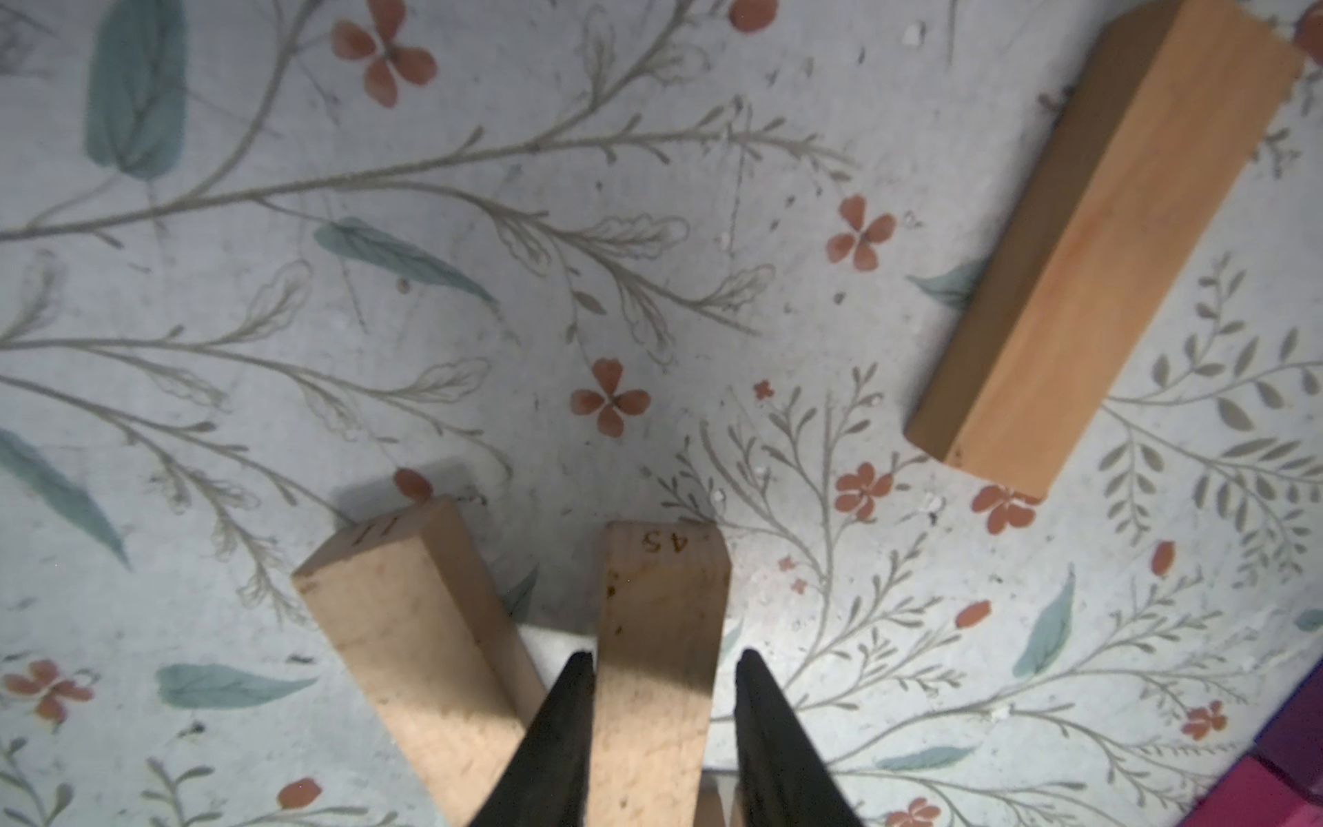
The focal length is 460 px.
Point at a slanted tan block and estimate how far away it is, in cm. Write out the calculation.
Location: (668, 564)
Endpoints: (597, 672), (713, 680)
Size in pixels = √((713 - 597)² + (680 - 672)²) = 116 px
Actual size ≈ 2.1 cm
Depth = focal length × actual size / size in pixels = 460 × 2.1 / 116 = 8.3 cm
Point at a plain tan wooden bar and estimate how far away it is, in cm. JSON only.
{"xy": [1192, 70], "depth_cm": 7.0}
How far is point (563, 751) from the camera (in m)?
0.070
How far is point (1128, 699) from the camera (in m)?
0.126
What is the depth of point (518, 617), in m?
0.101
